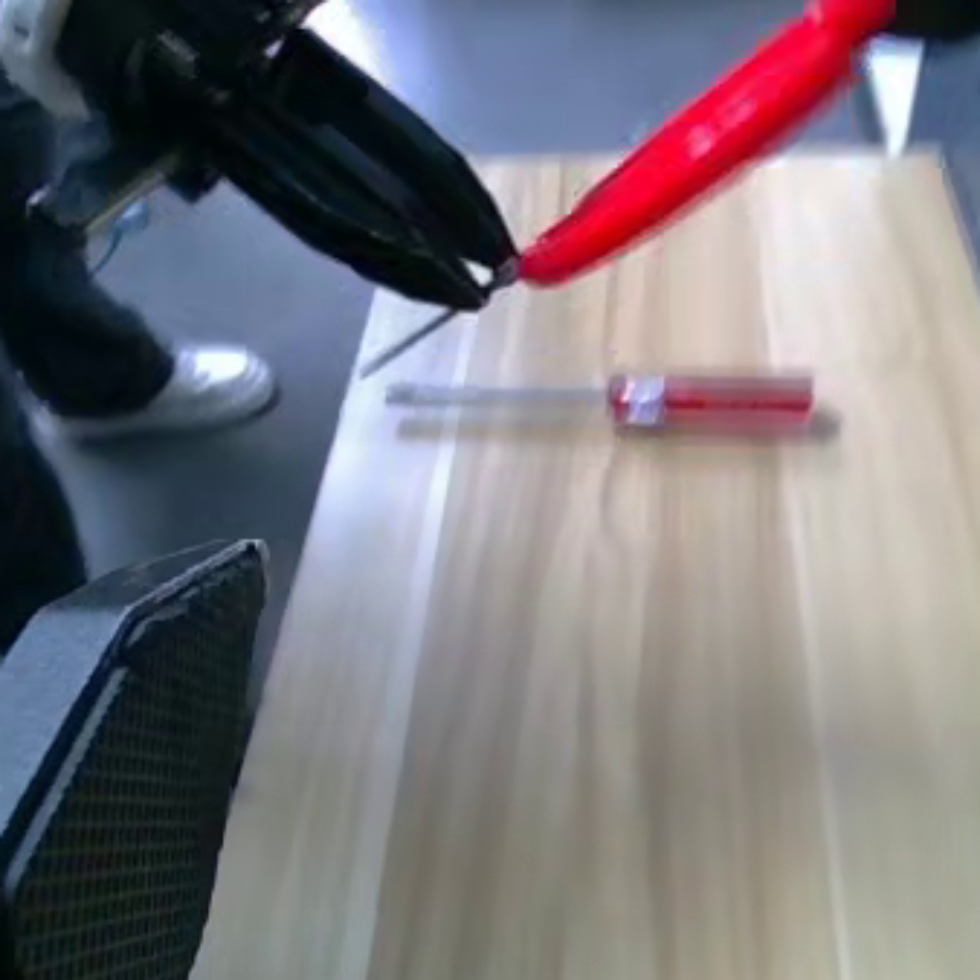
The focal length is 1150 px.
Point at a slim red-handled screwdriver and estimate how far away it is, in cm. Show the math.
Pixel: (729, 404)
Edge pixels: (389, 404), (819, 404)
Apparent span = 819 - 389 = 430 px
Actual span ~ 18.3 cm
Depth = focal length * actual span / apparent span = 1150 * 18.3 / 430 = 48.9 cm
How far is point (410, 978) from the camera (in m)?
0.328
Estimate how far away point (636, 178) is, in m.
0.256
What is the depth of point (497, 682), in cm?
39.7
